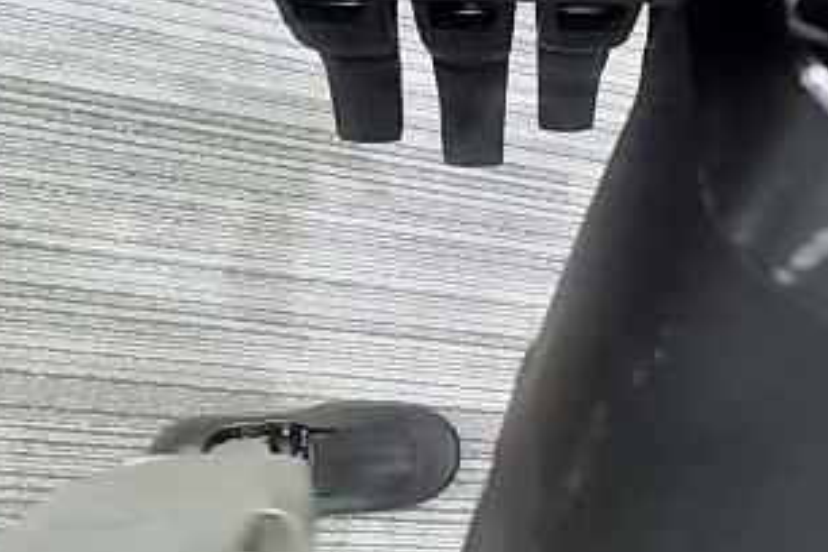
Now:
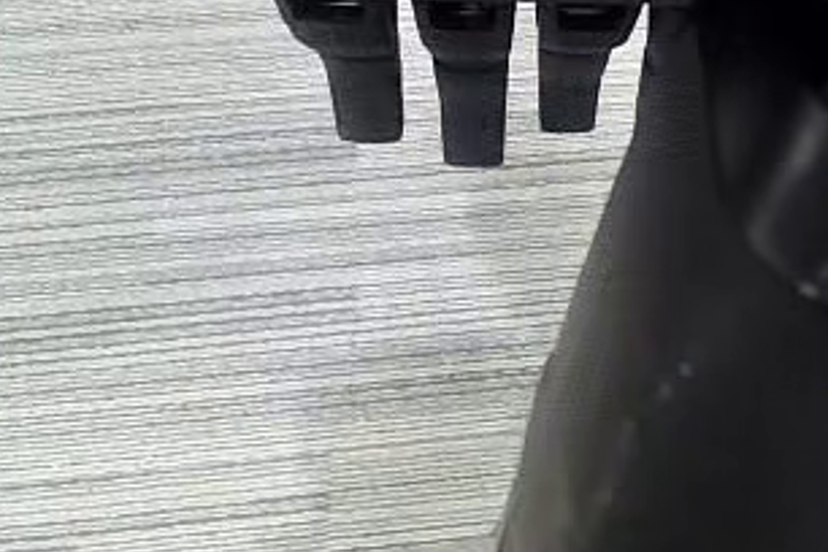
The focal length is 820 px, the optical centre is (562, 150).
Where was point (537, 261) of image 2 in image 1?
hidden
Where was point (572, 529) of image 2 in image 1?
on the gripper
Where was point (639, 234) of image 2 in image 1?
on the gripper
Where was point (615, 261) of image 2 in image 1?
on the gripper
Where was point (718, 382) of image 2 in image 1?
on the gripper
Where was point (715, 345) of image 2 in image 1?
on the gripper
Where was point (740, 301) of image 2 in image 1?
on the gripper
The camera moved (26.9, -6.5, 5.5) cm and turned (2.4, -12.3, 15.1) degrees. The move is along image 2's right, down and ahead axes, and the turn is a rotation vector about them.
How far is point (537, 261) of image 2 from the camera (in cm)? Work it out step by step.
Same point in image 1: hidden, so can't triangulate
Estimated depth ≈ 56.3 cm
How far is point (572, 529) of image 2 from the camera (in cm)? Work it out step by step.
Same point in image 1: it moves with the camera, so can't triangulate
Estimated depth ≈ 8.2 cm
